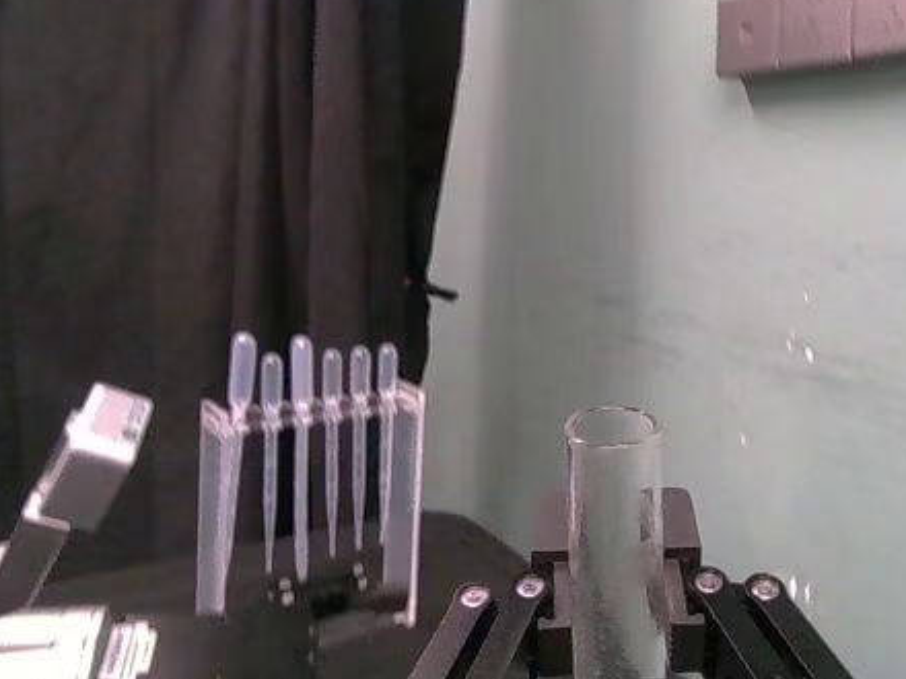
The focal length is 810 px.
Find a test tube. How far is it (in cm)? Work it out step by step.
Position in the image: (622, 645)
Opposite edges: (568, 545), (661, 542)
Size in the image = √((661 - 568)² + (545 - 542)²) = 93 px
True size ≈ 1.7 cm
Depth = focal length × true size / size in the image = 810 × 1.7 / 93 = 14.8 cm
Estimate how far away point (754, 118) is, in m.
0.933
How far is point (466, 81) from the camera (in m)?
1.525
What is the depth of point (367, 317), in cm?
101.9
